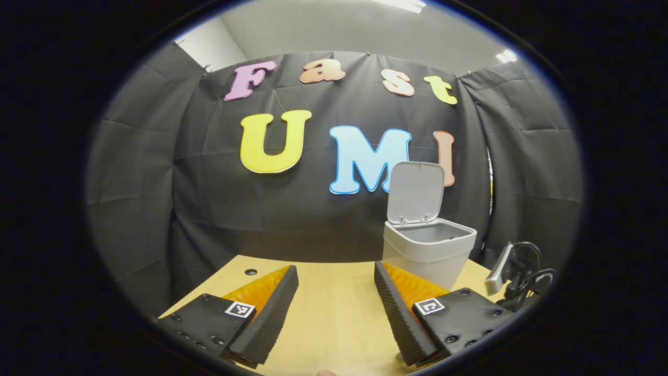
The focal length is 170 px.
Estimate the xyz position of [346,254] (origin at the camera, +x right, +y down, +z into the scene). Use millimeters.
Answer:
(66, 335, 757)

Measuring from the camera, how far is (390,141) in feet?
2.43

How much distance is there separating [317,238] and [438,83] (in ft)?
4.65

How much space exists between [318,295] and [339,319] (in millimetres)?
149

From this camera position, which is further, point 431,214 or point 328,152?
point 328,152

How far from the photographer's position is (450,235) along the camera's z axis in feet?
1.39

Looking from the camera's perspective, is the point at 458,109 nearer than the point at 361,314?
No

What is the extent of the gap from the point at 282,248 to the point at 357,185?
48.7 cm

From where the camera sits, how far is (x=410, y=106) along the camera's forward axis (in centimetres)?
75.7

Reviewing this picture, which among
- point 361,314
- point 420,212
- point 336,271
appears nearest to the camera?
point 361,314

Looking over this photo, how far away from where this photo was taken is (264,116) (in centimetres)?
69.6

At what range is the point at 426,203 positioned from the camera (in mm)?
516

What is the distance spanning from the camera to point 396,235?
39.6 cm

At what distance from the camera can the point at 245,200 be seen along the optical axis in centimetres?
70.7

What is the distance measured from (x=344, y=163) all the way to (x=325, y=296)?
61.3cm

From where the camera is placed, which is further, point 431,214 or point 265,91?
point 265,91

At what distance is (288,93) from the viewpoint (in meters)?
0.70

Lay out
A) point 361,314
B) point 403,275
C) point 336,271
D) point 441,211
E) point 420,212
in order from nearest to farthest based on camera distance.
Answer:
point 403,275 → point 361,314 → point 420,212 → point 336,271 → point 441,211

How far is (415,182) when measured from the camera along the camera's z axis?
50.3 cm

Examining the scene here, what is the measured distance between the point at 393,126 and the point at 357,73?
0.44 m

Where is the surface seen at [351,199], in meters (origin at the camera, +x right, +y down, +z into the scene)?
(0.082, 0.032, 0.744)

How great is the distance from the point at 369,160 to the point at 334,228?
38.9 centimetres

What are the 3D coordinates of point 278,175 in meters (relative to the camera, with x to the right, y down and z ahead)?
(-0.243, -0.091, 0.717)
